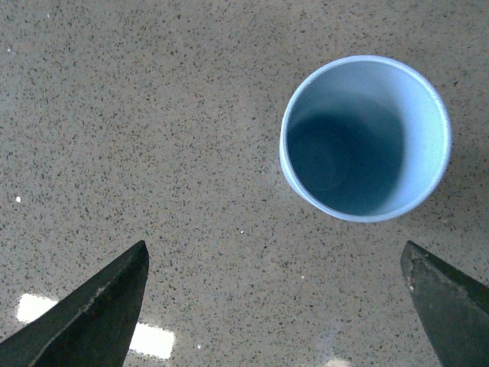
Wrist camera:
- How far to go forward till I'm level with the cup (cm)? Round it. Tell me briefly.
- Around 12 centimetres forward.
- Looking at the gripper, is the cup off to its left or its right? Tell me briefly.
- The cup? right.
